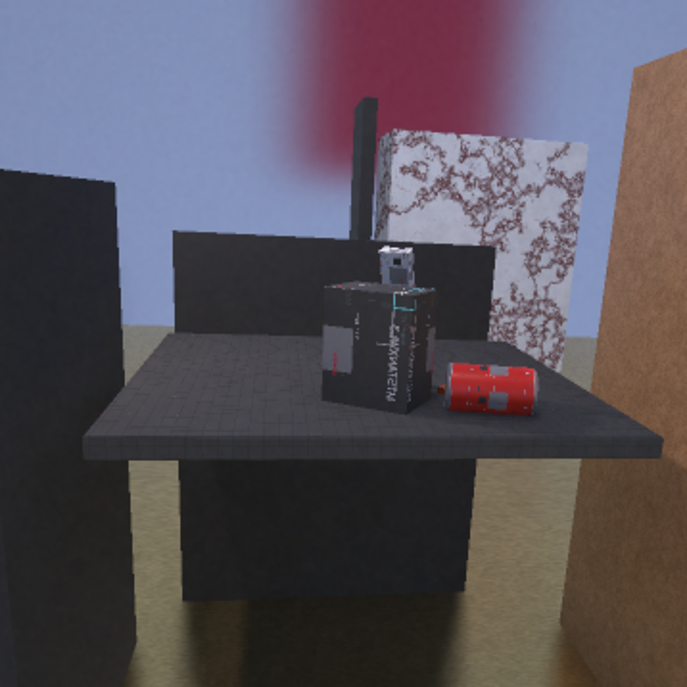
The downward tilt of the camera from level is 11°.
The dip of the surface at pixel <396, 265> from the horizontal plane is 71°.
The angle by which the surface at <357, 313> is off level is 90°.
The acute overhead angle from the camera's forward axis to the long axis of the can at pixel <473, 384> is 83°.
